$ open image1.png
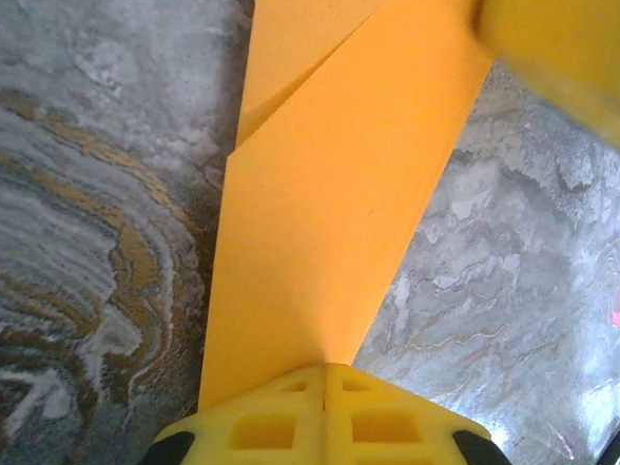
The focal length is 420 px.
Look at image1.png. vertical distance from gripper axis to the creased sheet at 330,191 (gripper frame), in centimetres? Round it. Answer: 5 cm up
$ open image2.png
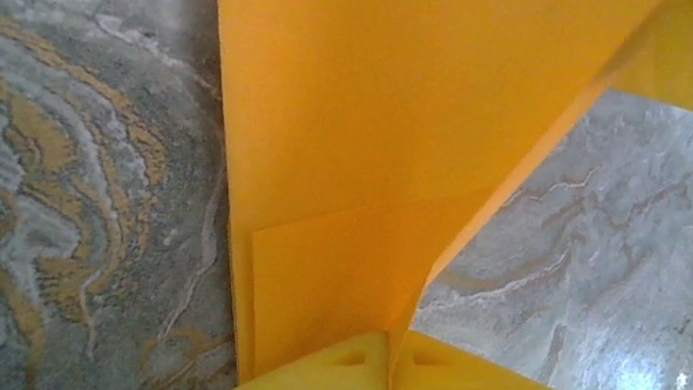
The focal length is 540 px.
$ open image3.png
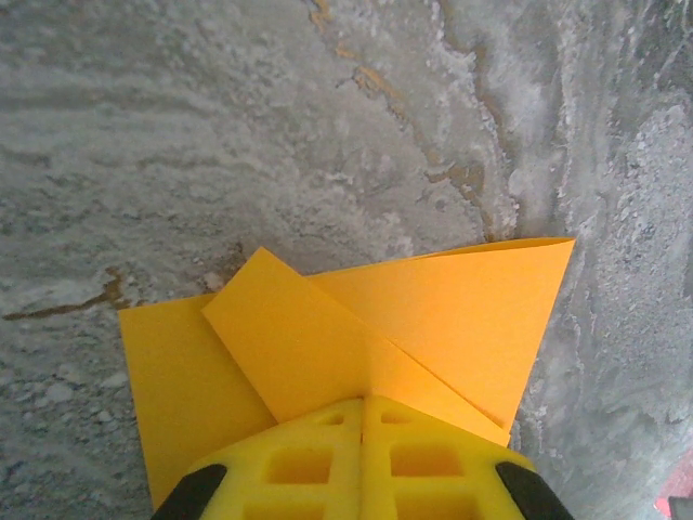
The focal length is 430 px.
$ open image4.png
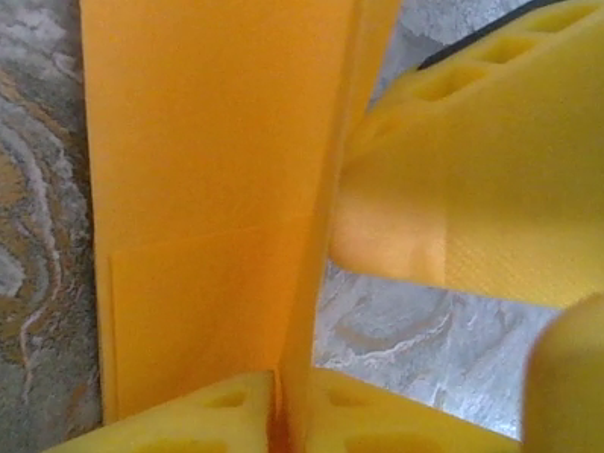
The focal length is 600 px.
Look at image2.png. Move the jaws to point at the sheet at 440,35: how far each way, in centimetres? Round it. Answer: 1 cm to the right and 5 cm up
